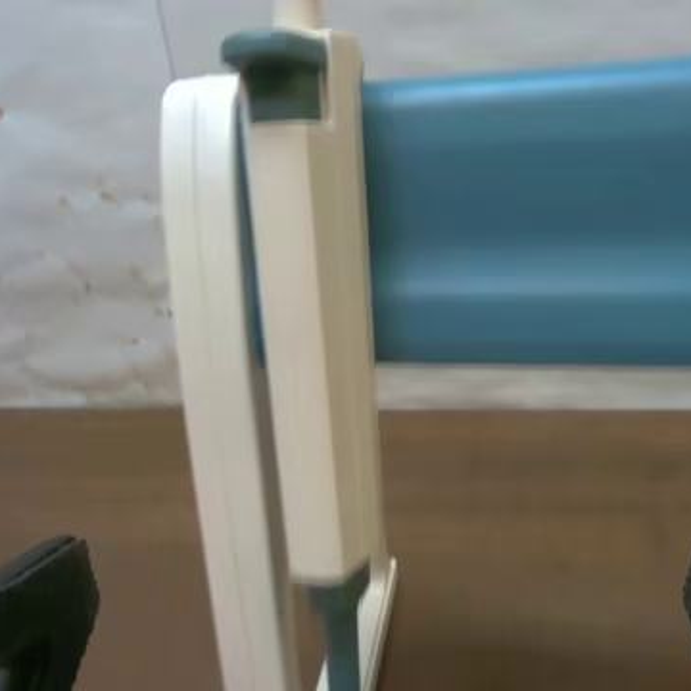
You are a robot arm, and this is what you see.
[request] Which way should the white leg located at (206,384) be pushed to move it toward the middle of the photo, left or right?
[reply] right
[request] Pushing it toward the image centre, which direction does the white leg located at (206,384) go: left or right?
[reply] right
